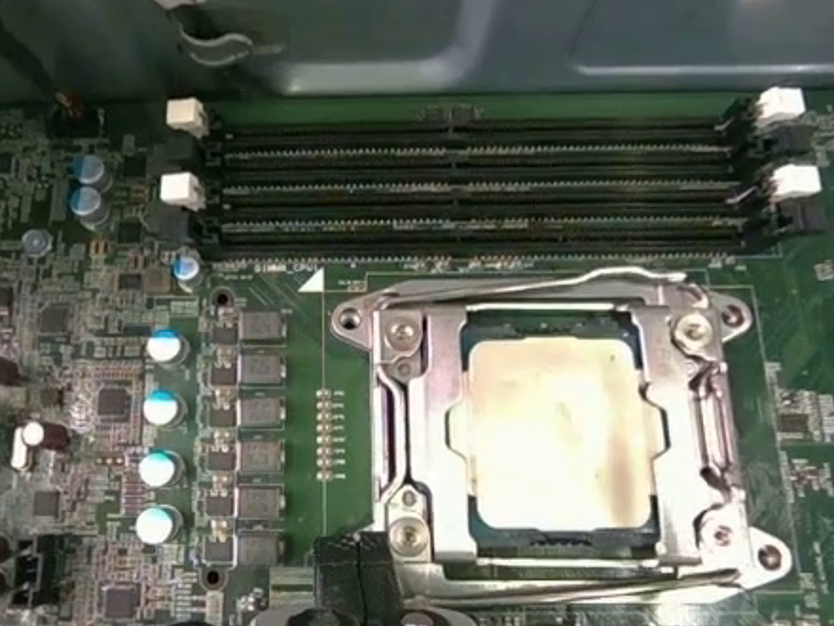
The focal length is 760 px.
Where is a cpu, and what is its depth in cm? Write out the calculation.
Pixel: (556, 437)
Edge pixels: (448, 433), (660, 433)
Apparent size = 660 - 448 = 212 px
Real size ≈ 4.8 cm
Depth = focal length × real size / apparent size = 760 × 4.8 / 212 = 17.2 cm
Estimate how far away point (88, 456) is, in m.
0.181
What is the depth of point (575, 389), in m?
0.173
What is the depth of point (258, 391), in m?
0.182
